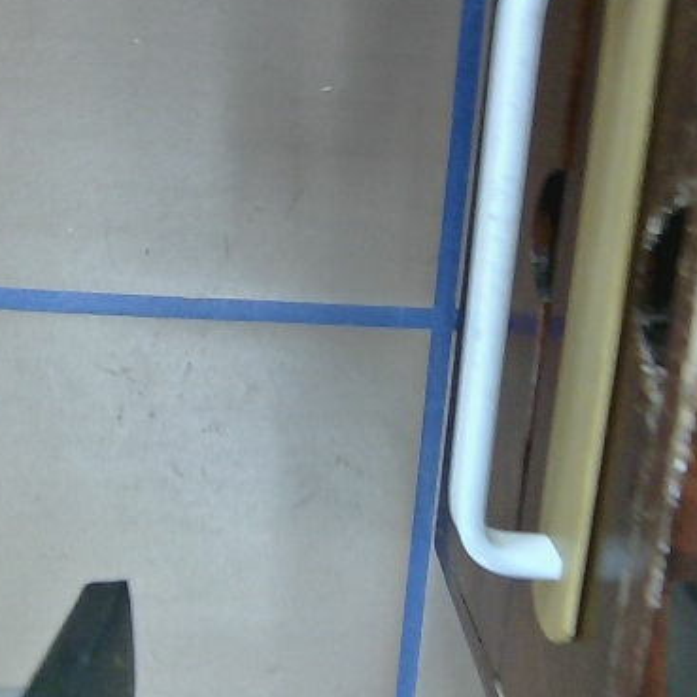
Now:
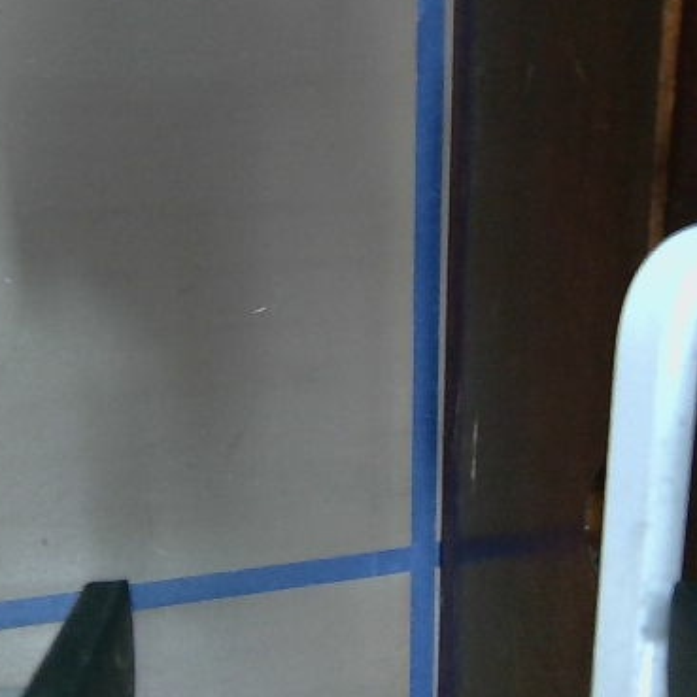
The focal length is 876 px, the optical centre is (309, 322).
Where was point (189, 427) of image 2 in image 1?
[262, 179]
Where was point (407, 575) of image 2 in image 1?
[427, 331]
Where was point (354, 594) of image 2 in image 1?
[381, 338]
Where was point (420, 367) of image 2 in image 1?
[455, 154]
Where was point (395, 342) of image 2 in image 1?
[436, 130]
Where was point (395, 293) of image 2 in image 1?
[440, 88]
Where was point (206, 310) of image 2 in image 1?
[284, 84]
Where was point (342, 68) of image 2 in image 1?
out of view
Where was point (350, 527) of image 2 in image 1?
[383, 282]
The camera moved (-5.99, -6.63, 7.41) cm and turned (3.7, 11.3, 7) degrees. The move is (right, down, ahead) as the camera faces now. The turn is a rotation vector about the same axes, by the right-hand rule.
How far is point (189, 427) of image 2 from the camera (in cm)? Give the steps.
In image 1: (262, 179)
Lens distortion: small
Corrected for the turn = (262, 179) rotated by (-3.7, -11.3, -7) degrees = (72, 251)
Shift in y = 251 - 427 = -176 px
Pixels from centre = 251 - 322 = -71 px
Depth = (focal length * move down - pixels from centre * move ahead) / shift = (876 * (-6.63) - (-71) * 7.41) / (-176) = (-5807.88 - (-526.11)) / (-176) = -5281.77 / (-176) = 30.0 cm
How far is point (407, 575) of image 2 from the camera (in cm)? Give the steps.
In image 1: (427, 331)
Lens distortion: small
Corrected for the turn = (427, 331) rotated by (-3.7, -11.3, -7) degrees = (258, 384)
Shift in y = 384 - 575 = -191 px
Pixels from centre = 384 - 322 = 62 px
Depth = (focal length * move down - pixels from centre * move ahead) / shift = (876 * (-6.63) - 62 * 7.41) / (-191) = (-5807.88 - 459.42) / (-191) = -6267.3 / (-191) = 32.8 cm
